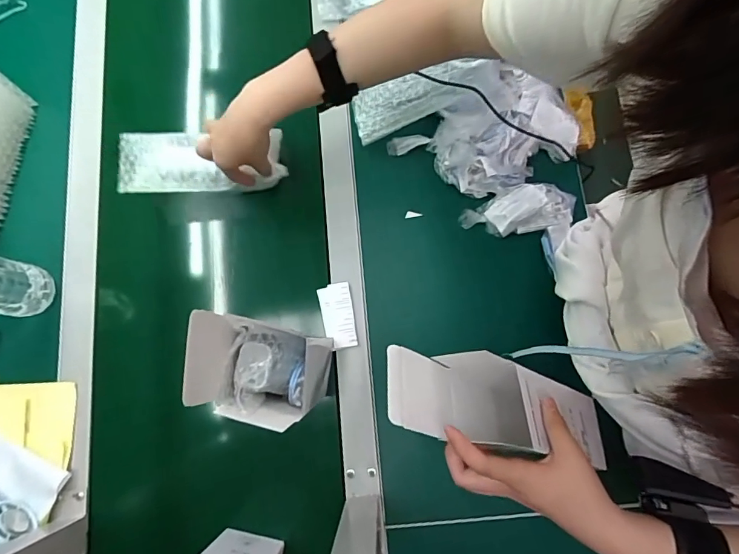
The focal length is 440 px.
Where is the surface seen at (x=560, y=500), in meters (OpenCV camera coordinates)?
(0.148, 0.173, 0.338)

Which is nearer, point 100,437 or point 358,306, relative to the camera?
point 358,306

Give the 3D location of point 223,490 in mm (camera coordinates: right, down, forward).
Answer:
(-229, 334, 685)

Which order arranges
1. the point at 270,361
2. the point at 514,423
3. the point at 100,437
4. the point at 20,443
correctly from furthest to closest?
the point at 100,437
the point at 20,443
the point at 514,423
the point at 270,361

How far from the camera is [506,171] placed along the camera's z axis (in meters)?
0.55

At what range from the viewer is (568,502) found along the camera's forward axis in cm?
33.7

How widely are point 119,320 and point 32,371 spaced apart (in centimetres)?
17.5

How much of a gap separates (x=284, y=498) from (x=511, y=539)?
339mm

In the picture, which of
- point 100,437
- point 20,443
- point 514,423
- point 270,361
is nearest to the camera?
point 270,361

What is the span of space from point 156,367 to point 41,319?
0.21 m

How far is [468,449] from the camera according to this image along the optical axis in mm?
335

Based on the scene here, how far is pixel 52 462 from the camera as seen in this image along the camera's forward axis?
0.51m

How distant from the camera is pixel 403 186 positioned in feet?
1.90

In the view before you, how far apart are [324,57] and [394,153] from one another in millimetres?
219

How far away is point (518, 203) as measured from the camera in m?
0.55

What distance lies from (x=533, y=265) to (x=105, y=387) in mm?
665

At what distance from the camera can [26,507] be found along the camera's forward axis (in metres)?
0.49

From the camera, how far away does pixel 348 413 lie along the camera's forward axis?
0.53 m

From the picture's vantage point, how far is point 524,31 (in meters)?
0.28

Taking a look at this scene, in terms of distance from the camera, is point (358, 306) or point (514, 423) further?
point (358, 306)

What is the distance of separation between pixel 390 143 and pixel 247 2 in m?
1.66

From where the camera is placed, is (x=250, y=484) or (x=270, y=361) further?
(x=250, y=484)

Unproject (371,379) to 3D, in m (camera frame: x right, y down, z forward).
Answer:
(0.003, 0.129, 0.549)
